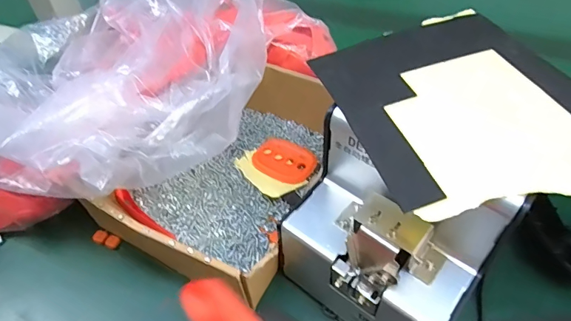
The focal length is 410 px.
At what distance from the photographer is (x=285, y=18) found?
0.440m

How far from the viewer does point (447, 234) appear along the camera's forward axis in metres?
0.279

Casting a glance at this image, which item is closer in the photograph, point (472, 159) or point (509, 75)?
point (472, 159)

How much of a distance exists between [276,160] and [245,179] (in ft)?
0.120

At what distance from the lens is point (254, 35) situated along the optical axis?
345mm

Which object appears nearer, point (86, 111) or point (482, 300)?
point (86, 111)

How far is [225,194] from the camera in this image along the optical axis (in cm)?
39.5

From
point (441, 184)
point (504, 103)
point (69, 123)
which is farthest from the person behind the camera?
point (69, 123)

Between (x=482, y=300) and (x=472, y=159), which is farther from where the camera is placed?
(x=482, y=300)

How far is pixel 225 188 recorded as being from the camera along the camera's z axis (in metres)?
0.400

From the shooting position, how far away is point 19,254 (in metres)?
0.384

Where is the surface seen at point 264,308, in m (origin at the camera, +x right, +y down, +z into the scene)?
(-0.017, 0.120, 0.333)

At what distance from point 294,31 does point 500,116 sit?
9.86 inches

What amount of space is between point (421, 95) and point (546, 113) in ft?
0.247

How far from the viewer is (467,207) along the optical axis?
215 millimetres

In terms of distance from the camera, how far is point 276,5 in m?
0.441

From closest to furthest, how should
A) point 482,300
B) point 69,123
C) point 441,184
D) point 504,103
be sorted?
point 441,184
point 504,103
point 69,123
point 482,300

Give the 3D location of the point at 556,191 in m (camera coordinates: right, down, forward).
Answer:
(0.141, 0.016, 0.213)

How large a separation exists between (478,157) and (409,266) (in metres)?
0.081

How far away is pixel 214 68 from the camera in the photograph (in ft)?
1.109

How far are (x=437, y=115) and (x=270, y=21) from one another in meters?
0.233

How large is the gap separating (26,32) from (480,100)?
1.536 feet

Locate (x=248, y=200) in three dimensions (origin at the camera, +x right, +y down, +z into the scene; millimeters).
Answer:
(-35, 38, 390)
